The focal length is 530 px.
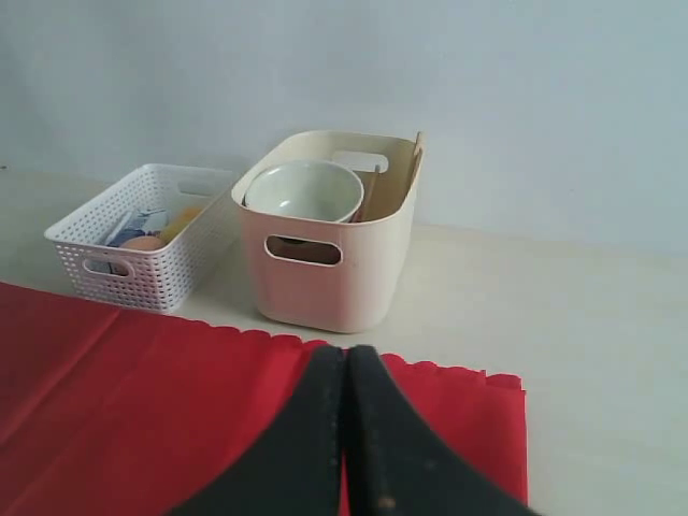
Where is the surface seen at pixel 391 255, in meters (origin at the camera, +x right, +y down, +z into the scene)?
(0.052, 0.019, 0.542)

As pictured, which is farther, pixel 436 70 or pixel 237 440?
pixel 436 70

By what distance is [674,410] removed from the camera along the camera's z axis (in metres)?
0.48

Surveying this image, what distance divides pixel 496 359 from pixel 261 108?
470 mm

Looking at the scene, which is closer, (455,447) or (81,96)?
(455,447)

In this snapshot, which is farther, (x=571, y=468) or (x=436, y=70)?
(x=436, y=70)

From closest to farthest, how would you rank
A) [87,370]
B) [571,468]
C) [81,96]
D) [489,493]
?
[489,493] < [571,468] < [87,370] < [81,96]

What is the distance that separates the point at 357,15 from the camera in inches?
25.72

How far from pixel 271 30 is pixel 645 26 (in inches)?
17.20

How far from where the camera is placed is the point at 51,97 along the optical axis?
87.1 cm

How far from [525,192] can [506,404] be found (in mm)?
332

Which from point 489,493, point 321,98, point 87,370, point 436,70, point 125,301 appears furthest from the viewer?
point 321,98

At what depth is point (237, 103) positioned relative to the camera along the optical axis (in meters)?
0.77

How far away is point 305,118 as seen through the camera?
2.464ft

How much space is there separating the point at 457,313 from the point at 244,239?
252mm

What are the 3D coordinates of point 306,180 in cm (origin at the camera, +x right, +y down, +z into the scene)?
(-4.1, -6.7, 62.5)

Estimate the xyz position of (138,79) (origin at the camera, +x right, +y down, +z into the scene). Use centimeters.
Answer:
(-30.5, -23.7, 80.1)

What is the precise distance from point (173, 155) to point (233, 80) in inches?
7.21

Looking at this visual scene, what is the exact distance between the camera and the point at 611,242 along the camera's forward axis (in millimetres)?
712

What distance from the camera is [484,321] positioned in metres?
0.59

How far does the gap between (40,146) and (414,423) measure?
1026mm

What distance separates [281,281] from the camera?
1.793 ft

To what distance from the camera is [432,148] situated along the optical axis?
2.352 ft
